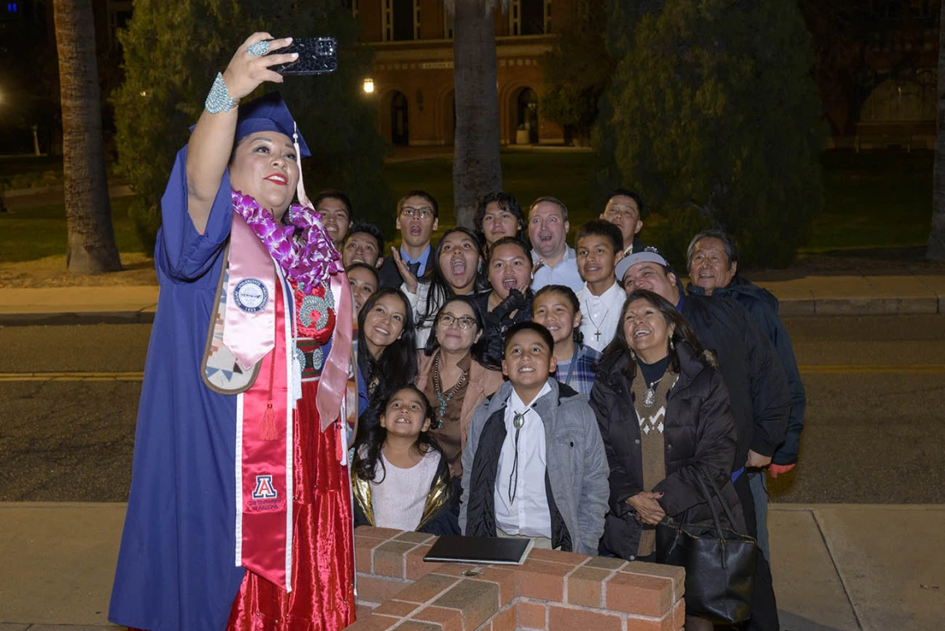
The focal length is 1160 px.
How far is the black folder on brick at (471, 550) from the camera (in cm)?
362.1
